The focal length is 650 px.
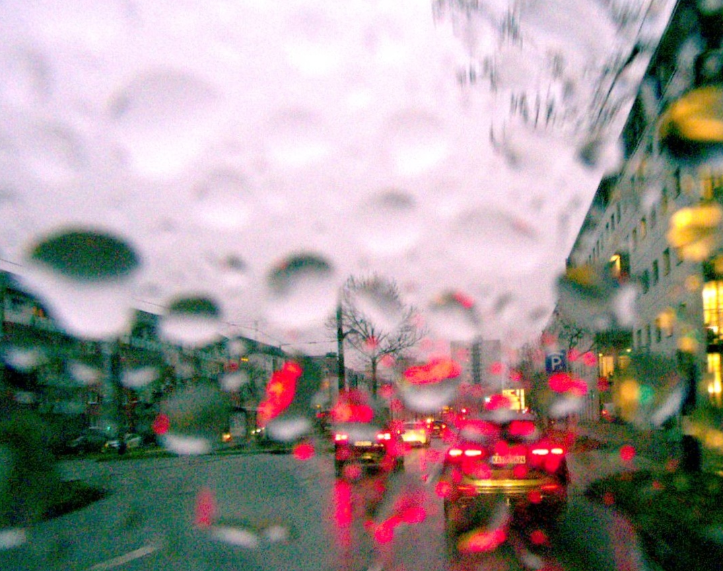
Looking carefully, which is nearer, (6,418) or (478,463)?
(478,463)

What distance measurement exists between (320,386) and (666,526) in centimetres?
6689

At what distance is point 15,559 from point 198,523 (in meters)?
2.63

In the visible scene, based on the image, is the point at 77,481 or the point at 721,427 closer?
the point at 77,481

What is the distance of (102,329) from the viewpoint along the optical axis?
3119 inches

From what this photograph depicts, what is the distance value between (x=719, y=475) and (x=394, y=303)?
33.7 meters

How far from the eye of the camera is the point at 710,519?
6.71 metres

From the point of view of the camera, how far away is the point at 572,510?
8012 mm

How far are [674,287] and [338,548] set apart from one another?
30.8 meters

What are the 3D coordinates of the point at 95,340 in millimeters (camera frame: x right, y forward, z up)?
(-27611, 76916, -6402)

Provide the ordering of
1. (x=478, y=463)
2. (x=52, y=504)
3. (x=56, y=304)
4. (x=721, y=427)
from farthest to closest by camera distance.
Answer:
(x=56, y=304), (x=721, y=427), (x=52, y=504), (x=478, y=463)

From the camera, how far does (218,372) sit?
47980 mm

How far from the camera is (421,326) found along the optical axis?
4484 cm

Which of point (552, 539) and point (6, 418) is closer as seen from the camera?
point (552, 539)

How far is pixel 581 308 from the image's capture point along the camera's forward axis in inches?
1268

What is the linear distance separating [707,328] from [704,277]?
2.42 m

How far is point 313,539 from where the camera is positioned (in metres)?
8.40

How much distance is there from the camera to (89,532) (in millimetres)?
9727

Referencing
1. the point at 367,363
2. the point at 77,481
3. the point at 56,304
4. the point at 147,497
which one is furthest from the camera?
the point at 56,304

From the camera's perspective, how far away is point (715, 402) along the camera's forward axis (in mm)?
28649

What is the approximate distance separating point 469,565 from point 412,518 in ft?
3.23

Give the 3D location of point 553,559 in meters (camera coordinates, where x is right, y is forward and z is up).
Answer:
(2.51, 7.91, -3.54)

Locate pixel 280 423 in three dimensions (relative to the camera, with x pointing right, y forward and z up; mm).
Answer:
(-6809, 58063, -11953)
